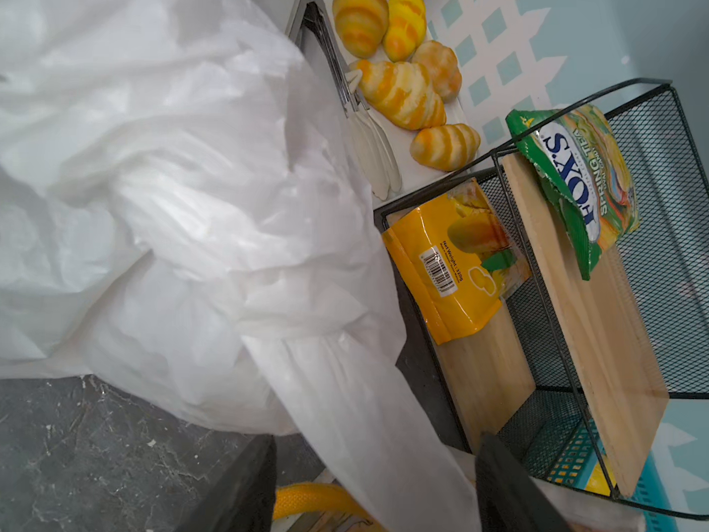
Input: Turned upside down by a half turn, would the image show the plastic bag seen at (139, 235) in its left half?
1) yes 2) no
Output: 2)
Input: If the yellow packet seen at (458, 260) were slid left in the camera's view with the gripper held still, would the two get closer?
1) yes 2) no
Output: 1)
